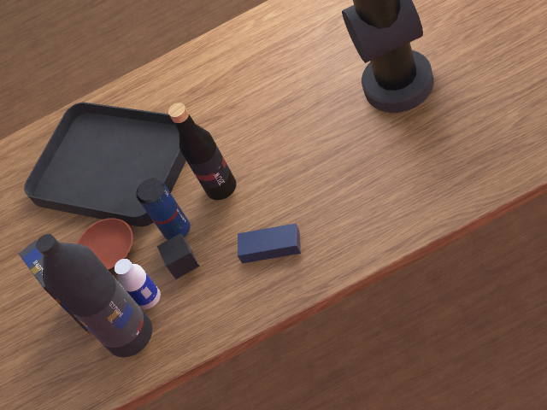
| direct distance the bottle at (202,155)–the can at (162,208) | 0.1 meters |
